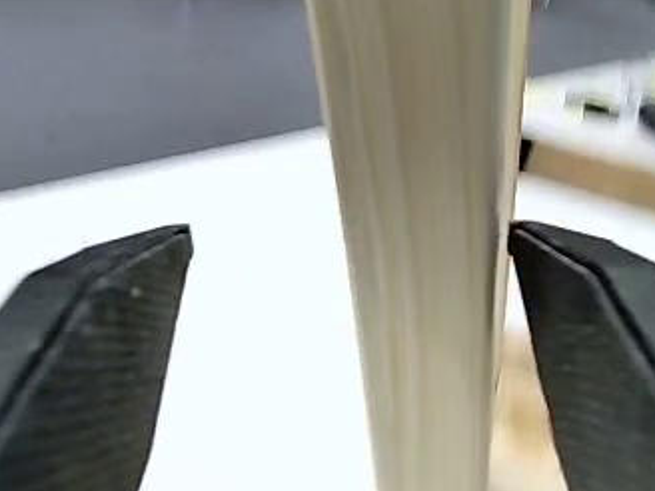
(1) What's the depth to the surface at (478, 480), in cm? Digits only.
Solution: 10.4
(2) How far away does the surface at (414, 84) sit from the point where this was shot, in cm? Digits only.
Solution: 6.9
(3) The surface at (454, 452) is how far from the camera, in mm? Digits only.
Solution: 101
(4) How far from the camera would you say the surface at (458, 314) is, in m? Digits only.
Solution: 0.087
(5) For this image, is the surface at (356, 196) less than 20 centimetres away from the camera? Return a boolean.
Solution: true
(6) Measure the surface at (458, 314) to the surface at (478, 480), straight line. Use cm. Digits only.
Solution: 3.6
